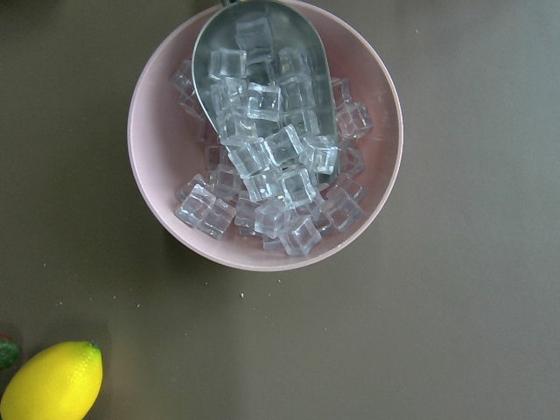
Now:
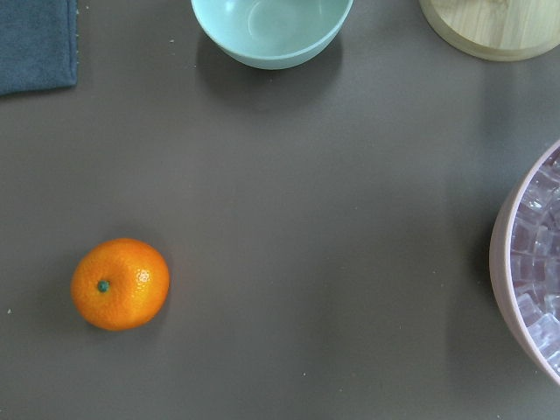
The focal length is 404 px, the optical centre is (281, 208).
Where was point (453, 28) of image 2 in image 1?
out of view
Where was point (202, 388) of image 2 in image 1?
out of view
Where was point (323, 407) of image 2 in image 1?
[61, 290]
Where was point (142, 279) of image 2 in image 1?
out of view
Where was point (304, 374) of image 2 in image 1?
[44, 264]
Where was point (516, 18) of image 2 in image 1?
out of view
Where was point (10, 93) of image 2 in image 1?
out of view
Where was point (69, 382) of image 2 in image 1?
out of view
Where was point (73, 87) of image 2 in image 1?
out of view
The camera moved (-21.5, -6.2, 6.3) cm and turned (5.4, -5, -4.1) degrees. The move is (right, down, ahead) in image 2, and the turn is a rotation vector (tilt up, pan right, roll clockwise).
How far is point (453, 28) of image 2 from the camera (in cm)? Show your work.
Same point in image 1: out of view, so can't triangulate
Depth ≈ 35.7 cm
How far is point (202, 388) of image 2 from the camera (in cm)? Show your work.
Same point in image 1: out of view, so can't triangulate
Depth ≈ 34.0 cm
